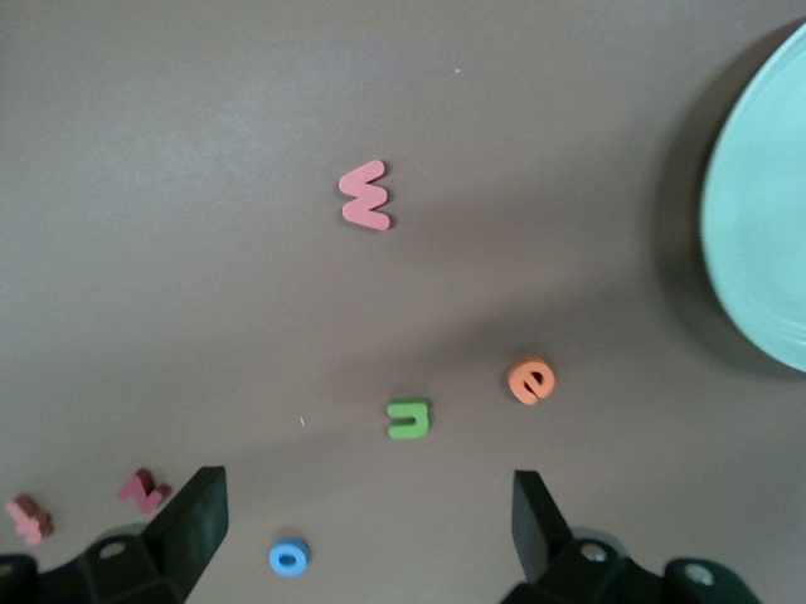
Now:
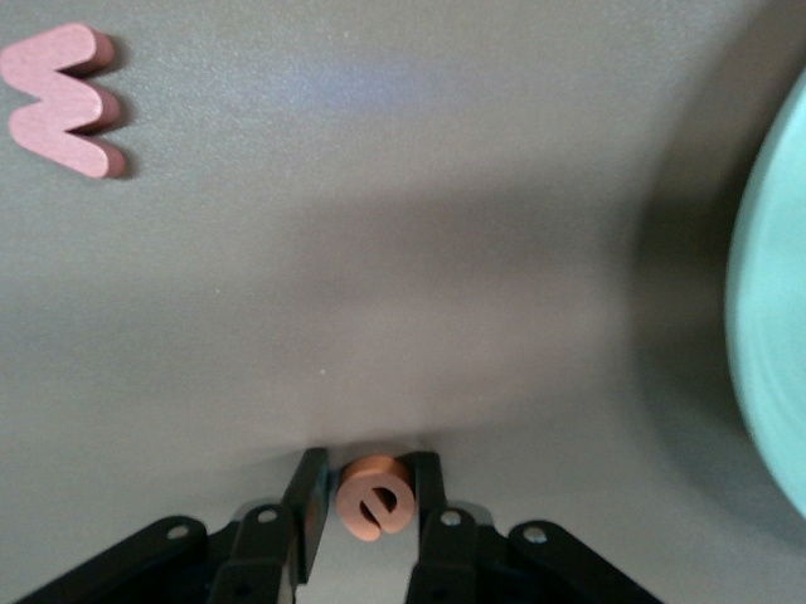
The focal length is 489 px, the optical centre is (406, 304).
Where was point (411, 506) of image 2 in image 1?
[551, 378]
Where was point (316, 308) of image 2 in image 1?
[491, 280]
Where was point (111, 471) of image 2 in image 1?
[383, 386]
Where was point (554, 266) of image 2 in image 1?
[612, 240]
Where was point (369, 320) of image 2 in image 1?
[518, 282]
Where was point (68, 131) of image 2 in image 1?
[370, 209]
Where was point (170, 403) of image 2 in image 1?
[415, 342]
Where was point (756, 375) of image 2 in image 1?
[721, 278]
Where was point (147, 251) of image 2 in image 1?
[402, 262]
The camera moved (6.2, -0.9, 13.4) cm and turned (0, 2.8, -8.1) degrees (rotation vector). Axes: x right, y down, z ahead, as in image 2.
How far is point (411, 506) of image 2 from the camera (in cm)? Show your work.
Match in image 1: (551, 378)
Lens distortion: small
With the camera's turn undone = (551, 378) rotated by (0, -2.8, 8.1) degrees = (514, 395)
Disparity in y = 395 - 506 = -111 px
Pixels from centre = 395 - 304 = 91 px
Depth = (focal length * move down - pixels from centre * move ahead) / disparity = (489 * (-0.9) - 91 * 13.4) / (-111) = (-440.1 - 1219.4) / (-111) = -1659.5 / (-111) = 15.0 cm
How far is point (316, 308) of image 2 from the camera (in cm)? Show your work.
Match in image 1: (491, 280)
Lens distortion: small
With the camera's turn undone = (491, 280) rotated by (0, -2.8, 8.1) degrees = (469, 291)
Disparity in x = 469 - 316 = 153 px
Pixels from centre = 469 - 406 = 63 px
Depth = (focal length * move right - pixels from centre * move ahead) / disparity = (489 * 6.2 - 63 * 13.4) / 153 = (3031.8 - 844.2) / 153 = 2187.6 / 153 = 14.3 cm
